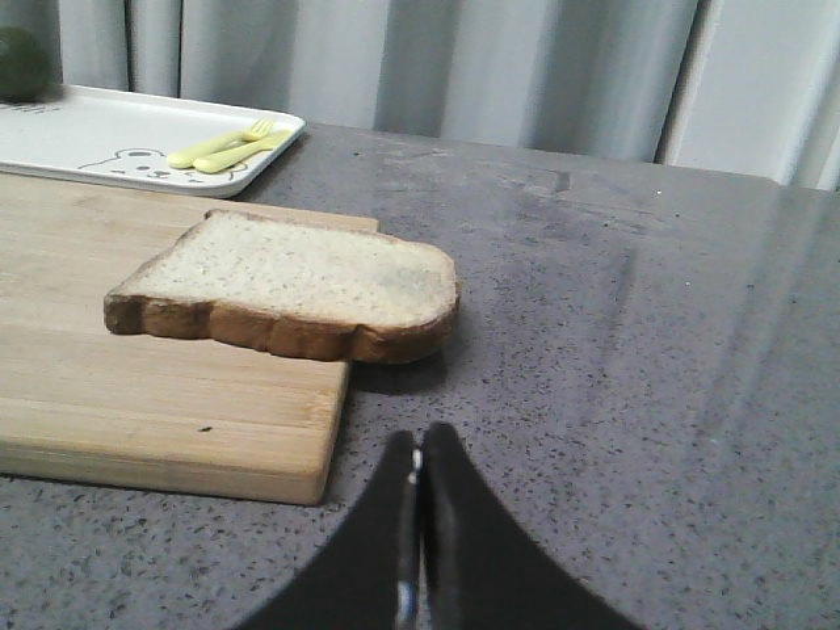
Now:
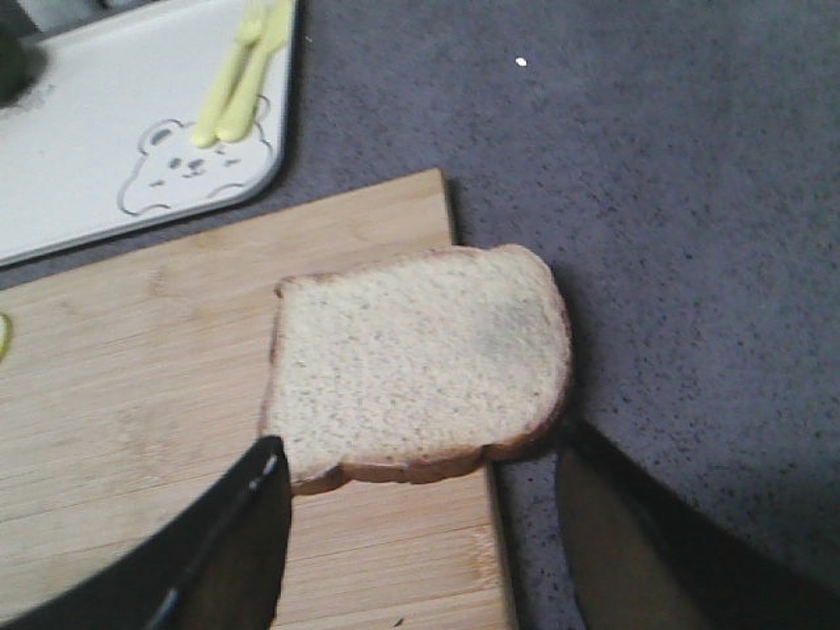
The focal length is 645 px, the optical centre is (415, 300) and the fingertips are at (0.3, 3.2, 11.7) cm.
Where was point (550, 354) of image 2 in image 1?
[437, 298]
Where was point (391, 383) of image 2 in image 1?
[288, 277]
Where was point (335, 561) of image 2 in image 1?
[160, 379]
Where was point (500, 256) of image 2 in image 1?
[415, 247]
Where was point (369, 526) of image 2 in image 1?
[210, 368]
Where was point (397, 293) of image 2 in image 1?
[317, 240]
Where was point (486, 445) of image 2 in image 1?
[360, 324]
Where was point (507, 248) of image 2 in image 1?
[422, 245]
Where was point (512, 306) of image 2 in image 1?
[415, 270]
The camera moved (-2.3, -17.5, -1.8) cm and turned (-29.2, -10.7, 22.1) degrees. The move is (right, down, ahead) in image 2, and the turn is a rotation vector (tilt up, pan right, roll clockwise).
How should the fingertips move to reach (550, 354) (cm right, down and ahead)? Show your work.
Match in image 1: (437, 298)
Lens distortion: small
Without the rotation = (437, 298) rotated by (29.2, 10.7, -22.1) degrees = (497, -96)
Shift in y = -96 - 354 = -450 px
Pixels from centre = -96 - 300 = -396 px
Depth = (focal length * move down - pixels from centre * move ahead) / shift = (645 * (-17.5) - (-396) * (-1.8)) / (-450) = (-11287.5 - 712.8) / (-450) = -12000.3 / (-450) = 26.7 cm
Right of the camera = (x - centre x) * depth / focal length = (550 - 415) * 26.7 / 645 = 5.6 cm
Down from the camera = (y - centre y) * depth / focal length = (354 - 300) * 26.7 / 645 = 2.2 cm
Offset = (right, down, depth) - fingertips = (5.6, 2.2, 26.7) - (0.3, 3.2, 11.7) = (5.3, -1.0, 15.0) cm
Between the fingers? no
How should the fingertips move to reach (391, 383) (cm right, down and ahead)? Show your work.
Match in image 1: (288, 277)
Lens distortion: small
Without the rotation = (288, 277) rotated by (29.2, 10.7, -22.1) degrees = (332, -42)
Shift in y = -42 - 383 = -425 px
Pixels from centre = -42 - 300 = -342 px
Depth = (focal length * move down - pixels from centre * move ahead) / shift = (645 * (-17.5) - (-342) * (-1.8)) / (-425) = (-11287.5 - 615.6) / (-425) = -11903.1 / (-425) = 28.0 cm
Right of the camera = (x - centre x) * depth / focal length = (391 - 415) * 28.0 / 645 = -1.0 cm
Down from the camera = (y - centre y) * depth / focal length = (383 - 300) * 28.0 / 645 = 3.6 cm
Offset = (right, down, depth) - fingertips = (-1.0, 3.6, 28.0) - (0.3, 3.2, 11.7) = (-1.3, 0.4, 16.3) cm
Between the fingers? no
